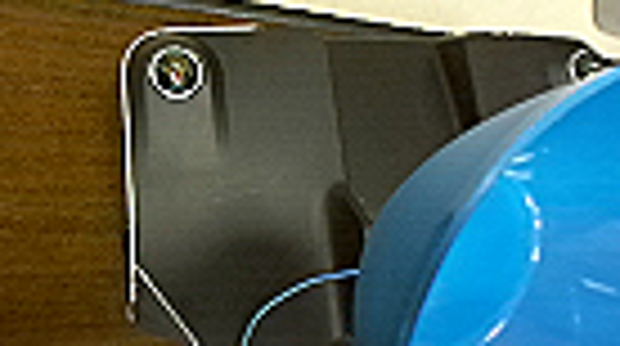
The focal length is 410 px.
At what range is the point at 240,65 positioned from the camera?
45.4cm

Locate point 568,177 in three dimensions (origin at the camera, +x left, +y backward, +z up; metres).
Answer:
(-0.107, -0.177, -0.002)

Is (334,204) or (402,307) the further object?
(334,204)

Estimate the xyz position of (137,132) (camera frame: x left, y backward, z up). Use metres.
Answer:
(0.177, -0.407, 0.041)

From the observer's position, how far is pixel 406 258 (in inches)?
4.70

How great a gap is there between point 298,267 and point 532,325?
0.259 meters

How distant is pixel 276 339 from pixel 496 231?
279 millimetres

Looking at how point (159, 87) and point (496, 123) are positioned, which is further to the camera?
point (159, 87)

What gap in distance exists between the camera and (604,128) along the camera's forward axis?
15.7 cm

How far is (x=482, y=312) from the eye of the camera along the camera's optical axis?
7.25 inches

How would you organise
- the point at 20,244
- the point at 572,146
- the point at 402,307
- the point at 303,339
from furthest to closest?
the point at 20,244
the point at 303,339
the point at 572,146
the point at 402,307

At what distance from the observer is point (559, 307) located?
18.2cm

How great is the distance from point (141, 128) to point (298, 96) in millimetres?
174

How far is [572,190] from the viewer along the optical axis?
0.177m

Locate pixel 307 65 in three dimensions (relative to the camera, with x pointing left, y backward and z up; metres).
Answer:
(0.003, -0.476, 0.125)

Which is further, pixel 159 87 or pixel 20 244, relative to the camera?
pixel 20 244

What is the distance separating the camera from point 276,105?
1.496 ft

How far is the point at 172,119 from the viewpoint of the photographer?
0.420 metres

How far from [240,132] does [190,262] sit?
0.479 ft

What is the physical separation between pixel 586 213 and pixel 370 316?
0.110 meters

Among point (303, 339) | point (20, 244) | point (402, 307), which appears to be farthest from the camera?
point (20, 244)

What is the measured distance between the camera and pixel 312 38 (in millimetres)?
485

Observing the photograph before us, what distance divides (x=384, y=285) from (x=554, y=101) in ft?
0.226
